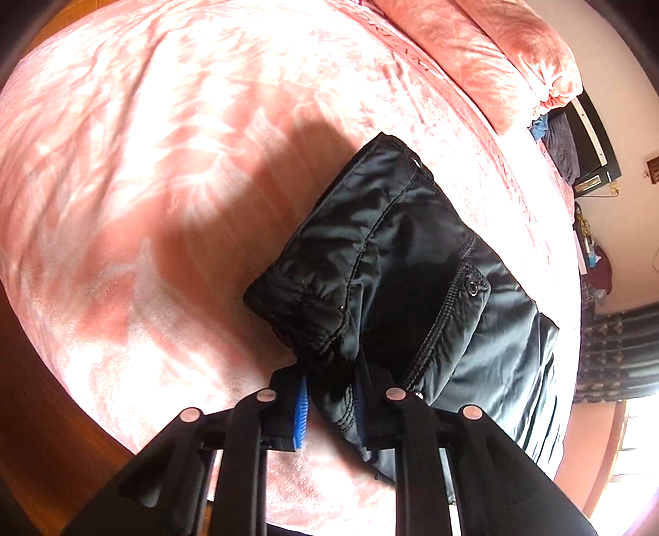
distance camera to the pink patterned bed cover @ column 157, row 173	0.12 m
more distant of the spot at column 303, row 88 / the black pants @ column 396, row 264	The spot at column 303, row 88
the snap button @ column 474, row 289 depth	0.14 m
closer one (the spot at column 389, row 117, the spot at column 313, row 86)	The spot at column 313, row 86
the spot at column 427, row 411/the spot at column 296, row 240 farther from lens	The spot at column 296, row 240
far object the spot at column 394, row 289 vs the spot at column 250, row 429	The spot at column 394, row 289
